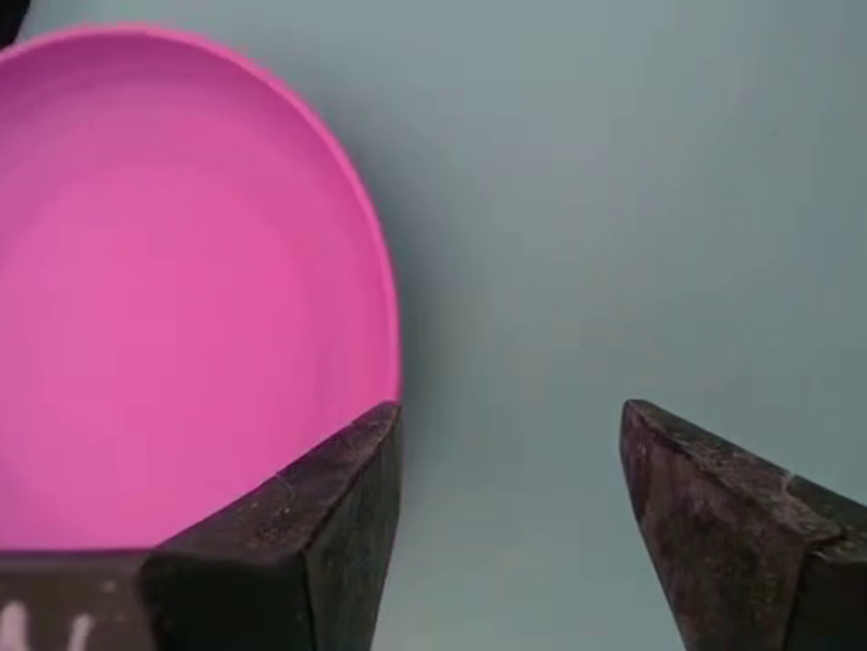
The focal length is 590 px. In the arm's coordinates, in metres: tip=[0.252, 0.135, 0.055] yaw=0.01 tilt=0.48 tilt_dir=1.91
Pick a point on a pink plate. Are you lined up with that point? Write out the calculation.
Pink plate: pixel (145, 331)
Going straight down, the gripper lands at: (539, 420)
Gap right in the image ≈ -0.123 m
Gap up in the image ≈ 0.027 m
Image right, in the arm's axes = (cos(yaw), sin(yaw)) = (cos(0.01), sin(0.01)) = (1.000, 0.010)
Image up, in the arm's axes = (-sin(yaw), cos(yaw)) = (-0.010, 1.000)
Move = gap right × image right + gap up × image up = -0.123 × (1.000, 0.010) + 0.027 × (-0.010, 1.000) = (-0.123, 0.026) m
Goal = tip + move = (0.252, 0.135) + (-0.123, 0.026) = (0.129, 0.161) m
Length of the move = √((-0.123)² + 0.026²) = 0.126 m
Lined up (within 0.02 m)? 0.126 ≥ 0.02, so no
